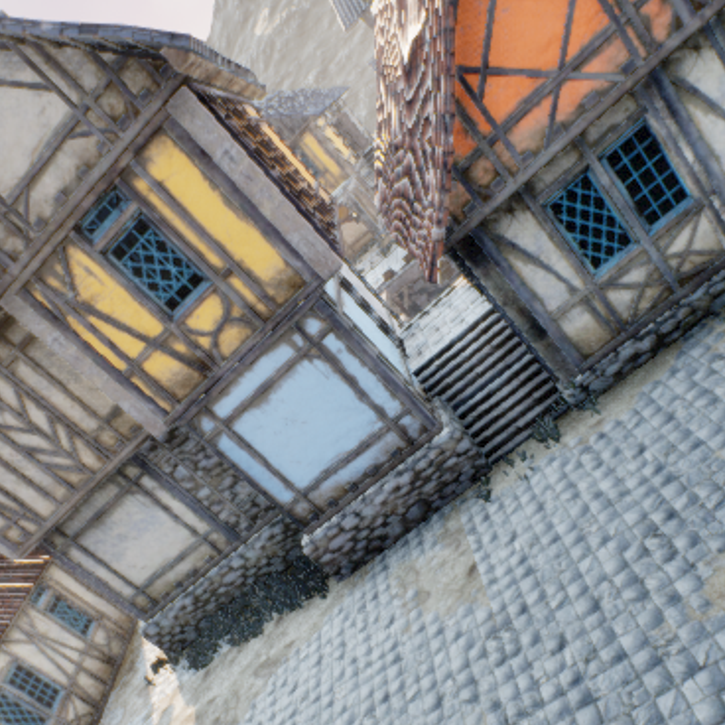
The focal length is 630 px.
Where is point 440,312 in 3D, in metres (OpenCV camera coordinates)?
(1.54, -0.92, 13.08)

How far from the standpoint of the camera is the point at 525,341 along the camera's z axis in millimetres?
9783

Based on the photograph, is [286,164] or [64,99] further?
[286,164]

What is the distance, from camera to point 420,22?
837 cm

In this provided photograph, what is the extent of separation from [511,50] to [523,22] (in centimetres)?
28

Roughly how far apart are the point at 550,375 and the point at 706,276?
2435 millimetres

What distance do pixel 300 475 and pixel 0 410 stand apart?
5338 millimetres

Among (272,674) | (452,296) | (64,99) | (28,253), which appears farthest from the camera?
(452,296)

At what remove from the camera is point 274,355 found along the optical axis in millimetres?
9565

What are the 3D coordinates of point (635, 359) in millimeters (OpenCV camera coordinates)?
(3968, 30, 9514)

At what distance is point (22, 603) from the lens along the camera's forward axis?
13.9 m

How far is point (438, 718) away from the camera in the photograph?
6.97 m

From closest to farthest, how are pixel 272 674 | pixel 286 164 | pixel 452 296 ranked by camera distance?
pixel 272 674 → pixel 286 164 → pixel 452 296

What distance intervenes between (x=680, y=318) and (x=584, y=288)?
145 centimetres

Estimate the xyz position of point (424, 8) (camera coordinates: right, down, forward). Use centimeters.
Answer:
(68, -397, 794)

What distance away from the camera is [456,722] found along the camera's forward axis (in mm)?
6757

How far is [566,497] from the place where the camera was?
332 inches

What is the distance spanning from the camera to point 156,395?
9745 mm

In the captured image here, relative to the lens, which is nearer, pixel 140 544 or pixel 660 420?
pixel 660 420

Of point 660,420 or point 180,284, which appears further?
point 180,284

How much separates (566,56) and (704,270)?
363cm

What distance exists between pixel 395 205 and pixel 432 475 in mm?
4964

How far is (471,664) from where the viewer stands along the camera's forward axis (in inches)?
286
